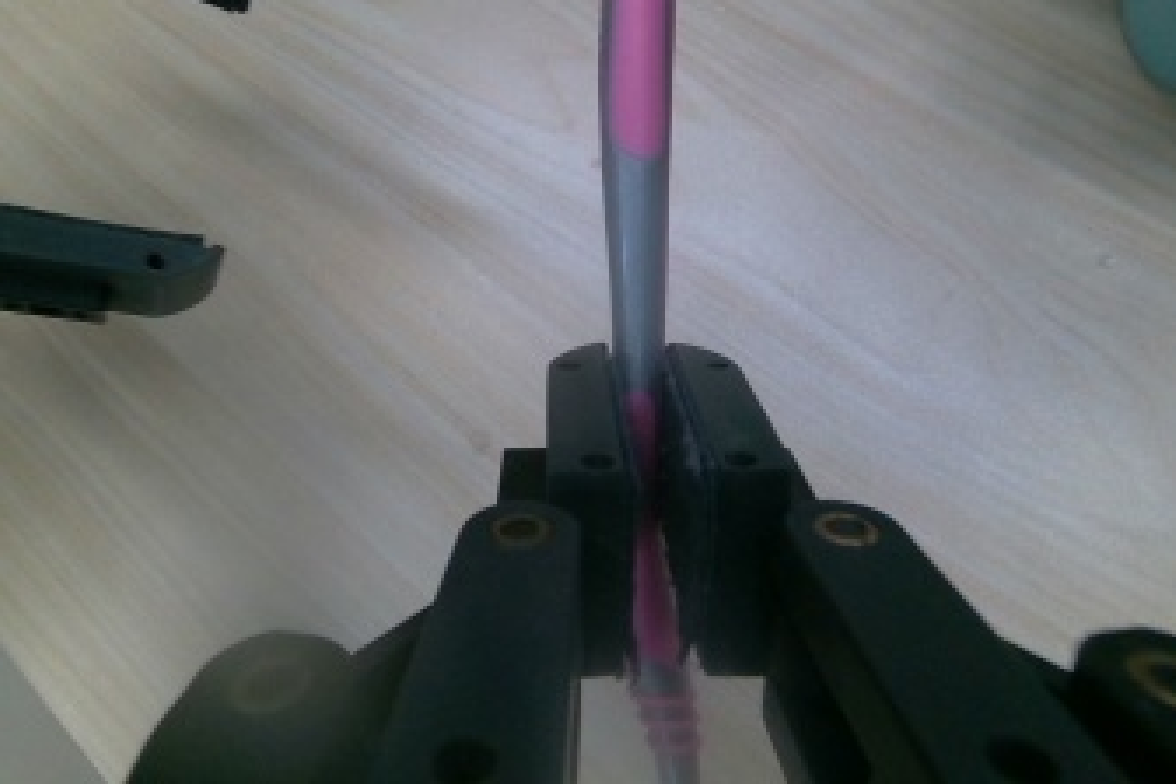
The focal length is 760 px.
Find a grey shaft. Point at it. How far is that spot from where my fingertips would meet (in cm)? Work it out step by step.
Where the fingertips would meet: at (629, 407), depth ≈ 11.2 cm
Grey shaft: at (635, 180), depth ≈ 8.5 cm
Ahead = object depth - fingertip depth = 8.5 - 11.2 = -2.7 cm
Right of the fingertips ≈ -0.2 cm
Down from the fingertips ≈ -2.7 cm
Distance = √(ahead² + right² + down²) = √((-2.7)² + (-0.2)² + (-2.7)²) = 3.8 cm
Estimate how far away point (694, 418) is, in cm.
8.1
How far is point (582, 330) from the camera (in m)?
0.210
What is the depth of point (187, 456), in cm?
23.7
